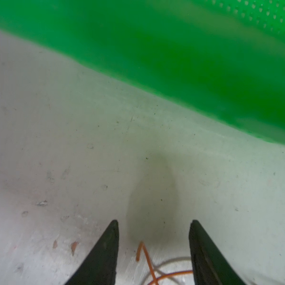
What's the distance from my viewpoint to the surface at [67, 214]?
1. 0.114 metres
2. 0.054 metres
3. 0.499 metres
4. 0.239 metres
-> 1. 0.114 metres
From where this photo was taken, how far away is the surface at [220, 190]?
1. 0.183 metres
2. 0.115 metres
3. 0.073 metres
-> 2. 0.115 metres
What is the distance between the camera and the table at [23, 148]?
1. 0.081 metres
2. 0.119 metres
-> 2. 0.119 metres
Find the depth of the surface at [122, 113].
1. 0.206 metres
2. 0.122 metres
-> 2. 0.122 metres
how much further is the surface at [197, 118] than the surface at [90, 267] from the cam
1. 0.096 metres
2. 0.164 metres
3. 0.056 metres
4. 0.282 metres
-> 3. 0.056 metres
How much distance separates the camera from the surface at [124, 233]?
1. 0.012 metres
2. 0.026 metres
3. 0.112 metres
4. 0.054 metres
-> 3. 0.112 metres
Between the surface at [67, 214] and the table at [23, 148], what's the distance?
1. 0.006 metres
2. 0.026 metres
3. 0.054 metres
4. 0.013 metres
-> 3. 0.054 metres
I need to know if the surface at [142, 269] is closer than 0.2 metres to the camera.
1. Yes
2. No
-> 1. Yes
